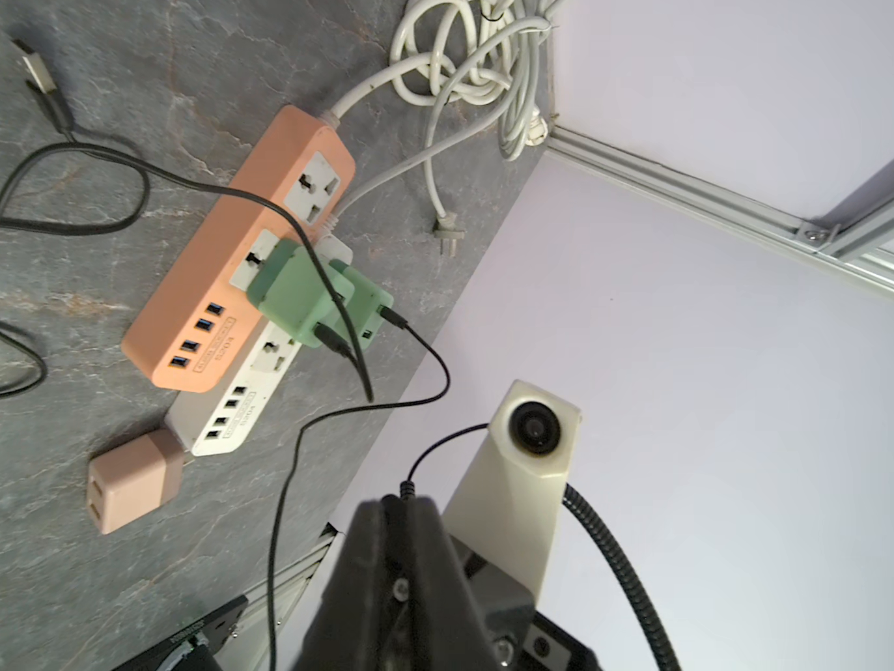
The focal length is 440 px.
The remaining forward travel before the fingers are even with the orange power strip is 133 millimetres.
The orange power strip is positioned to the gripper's left.
